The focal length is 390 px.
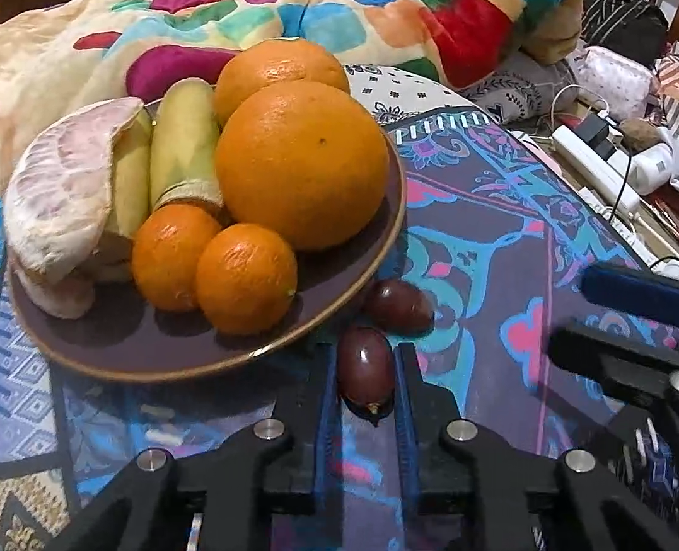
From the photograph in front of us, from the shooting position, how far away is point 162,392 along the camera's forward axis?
123 millimetres

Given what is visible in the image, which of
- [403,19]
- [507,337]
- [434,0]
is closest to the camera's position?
[507,337]

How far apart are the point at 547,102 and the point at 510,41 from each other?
0.168 m

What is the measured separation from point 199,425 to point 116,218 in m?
0.079

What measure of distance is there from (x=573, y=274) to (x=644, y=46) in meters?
0.971

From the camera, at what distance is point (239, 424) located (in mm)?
118

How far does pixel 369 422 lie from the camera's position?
0.393 feet

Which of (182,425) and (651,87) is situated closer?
(182,425)

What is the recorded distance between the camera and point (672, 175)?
0.481 meters

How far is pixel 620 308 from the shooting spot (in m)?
0.123

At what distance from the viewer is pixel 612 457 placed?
0.346ft

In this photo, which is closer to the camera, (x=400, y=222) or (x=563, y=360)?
(x=563, y=360)

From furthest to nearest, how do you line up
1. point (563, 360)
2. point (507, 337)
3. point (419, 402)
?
1. point (507, 337)
2. point (563, 360)
3. point (419, 402)

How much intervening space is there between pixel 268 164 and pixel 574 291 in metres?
0.140

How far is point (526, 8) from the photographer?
41.4 cm

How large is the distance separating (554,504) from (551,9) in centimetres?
64.3

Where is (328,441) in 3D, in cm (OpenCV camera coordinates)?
(-0.3, 3.7, 8.2)

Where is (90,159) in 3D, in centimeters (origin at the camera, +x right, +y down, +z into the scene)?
(-9.7, -4.3, 12.3)

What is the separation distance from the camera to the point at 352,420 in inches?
4.74

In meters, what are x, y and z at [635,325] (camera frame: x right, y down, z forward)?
(0.136, 0.025, 0.140)

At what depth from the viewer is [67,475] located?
0.331 ft

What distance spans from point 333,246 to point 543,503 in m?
0.104
